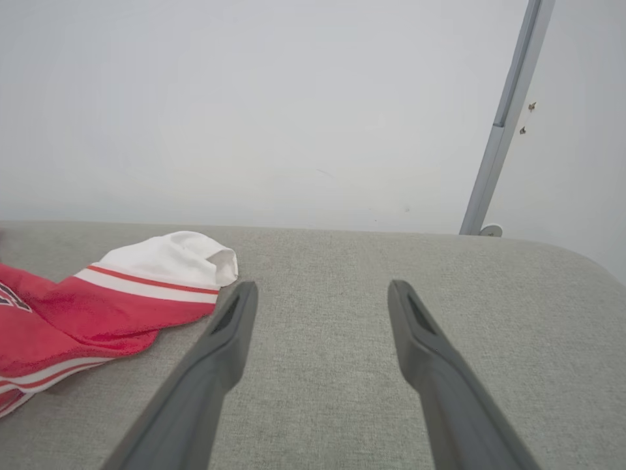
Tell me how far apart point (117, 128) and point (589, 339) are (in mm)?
642

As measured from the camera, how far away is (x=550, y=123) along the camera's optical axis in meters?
0.54

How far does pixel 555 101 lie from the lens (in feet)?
1.69

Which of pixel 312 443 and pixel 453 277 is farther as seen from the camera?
pixel 453 277

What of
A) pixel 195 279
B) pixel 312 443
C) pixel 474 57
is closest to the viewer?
pixel 312 443

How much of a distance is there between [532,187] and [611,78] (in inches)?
8.04

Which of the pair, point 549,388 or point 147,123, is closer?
point 549,388

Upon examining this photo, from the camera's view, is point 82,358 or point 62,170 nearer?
point 82,358

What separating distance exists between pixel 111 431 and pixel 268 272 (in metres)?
0.18

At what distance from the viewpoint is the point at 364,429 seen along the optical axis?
0.674 ft

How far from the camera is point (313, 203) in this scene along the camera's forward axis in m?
0.56

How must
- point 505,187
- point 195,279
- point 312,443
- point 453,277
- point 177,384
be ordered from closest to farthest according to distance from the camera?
point 177,384, point 312,443, point 195,279, point 453,277, point 505,187

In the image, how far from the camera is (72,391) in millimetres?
217

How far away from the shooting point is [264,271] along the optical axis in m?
0.33

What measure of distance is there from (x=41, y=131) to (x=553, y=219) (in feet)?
3.03

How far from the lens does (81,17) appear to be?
0.41 m

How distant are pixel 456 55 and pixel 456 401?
49.6cm

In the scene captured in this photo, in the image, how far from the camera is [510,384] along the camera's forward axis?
23.6 cm

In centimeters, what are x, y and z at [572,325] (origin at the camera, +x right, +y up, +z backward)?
(24.2, -8.5, -29.3)

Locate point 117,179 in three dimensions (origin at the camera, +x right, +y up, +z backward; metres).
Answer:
(-0.327, 0.092, -0.534)

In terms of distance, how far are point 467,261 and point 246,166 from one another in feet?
1.16

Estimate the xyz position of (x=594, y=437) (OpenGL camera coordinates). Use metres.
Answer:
(0.189, -0.136, -0.205)

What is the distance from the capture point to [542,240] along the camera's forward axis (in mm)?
651
